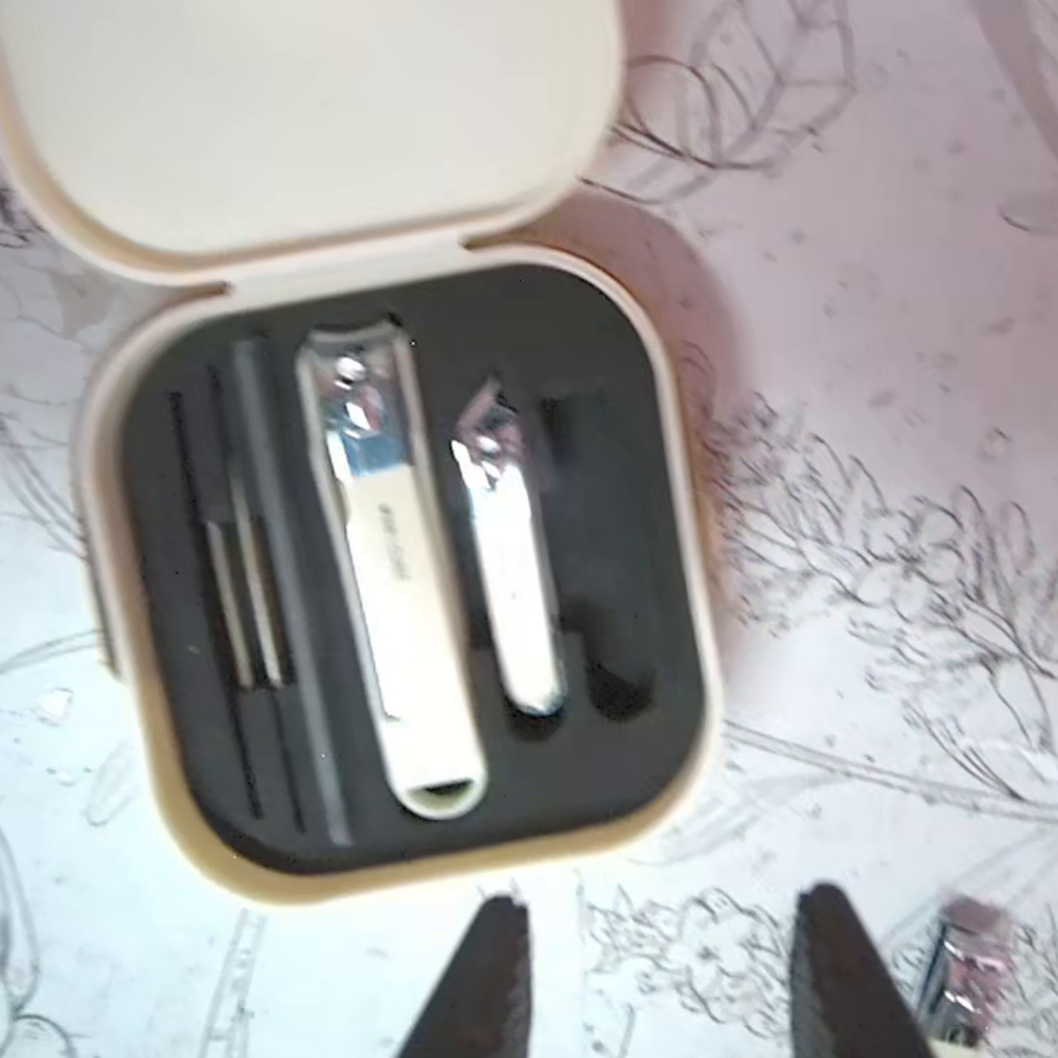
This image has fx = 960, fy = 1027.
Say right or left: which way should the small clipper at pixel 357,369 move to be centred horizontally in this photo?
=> right
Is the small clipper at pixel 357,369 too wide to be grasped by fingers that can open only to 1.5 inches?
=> No.
